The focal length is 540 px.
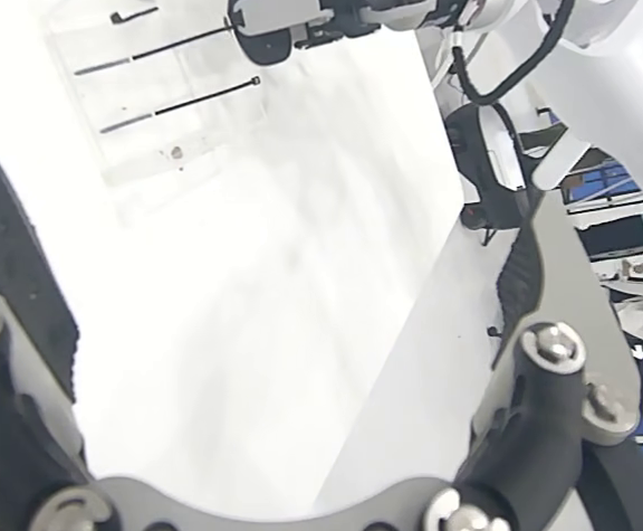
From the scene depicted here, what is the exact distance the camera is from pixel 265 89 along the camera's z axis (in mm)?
392

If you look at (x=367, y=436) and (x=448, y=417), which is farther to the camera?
(x=448, y=417)

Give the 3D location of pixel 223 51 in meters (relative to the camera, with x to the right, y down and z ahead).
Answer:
(-0.067, -0.148, 0.353)

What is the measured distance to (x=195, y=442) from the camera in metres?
0.283

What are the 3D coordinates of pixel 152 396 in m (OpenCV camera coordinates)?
(-0.081, 0.062, 0.261)

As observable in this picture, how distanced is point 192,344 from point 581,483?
229mm

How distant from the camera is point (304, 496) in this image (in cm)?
36.0

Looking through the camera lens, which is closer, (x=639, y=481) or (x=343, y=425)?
(x=639, y=481)

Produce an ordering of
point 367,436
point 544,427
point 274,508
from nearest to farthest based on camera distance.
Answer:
point 544,427 → point 274,508 → point 367,436

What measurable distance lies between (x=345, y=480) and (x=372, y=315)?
1363 mm

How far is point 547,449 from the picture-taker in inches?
3.02

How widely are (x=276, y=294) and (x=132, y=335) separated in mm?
128

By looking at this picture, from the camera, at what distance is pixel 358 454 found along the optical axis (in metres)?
1.804

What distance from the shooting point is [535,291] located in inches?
4.15

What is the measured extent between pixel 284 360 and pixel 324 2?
225 millimetres

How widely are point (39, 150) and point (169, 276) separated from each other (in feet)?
0.309

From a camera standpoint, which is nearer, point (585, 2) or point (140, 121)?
point (140, 121)

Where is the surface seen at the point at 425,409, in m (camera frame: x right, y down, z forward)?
(0.404, 0.555, 2.254)

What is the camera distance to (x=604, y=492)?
0.277 feet

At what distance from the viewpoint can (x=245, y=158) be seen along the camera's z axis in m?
0.360

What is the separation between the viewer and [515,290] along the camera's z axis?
0.370ft

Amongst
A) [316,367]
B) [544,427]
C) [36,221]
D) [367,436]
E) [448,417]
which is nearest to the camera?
[544,427]

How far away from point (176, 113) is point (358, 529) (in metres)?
0.282
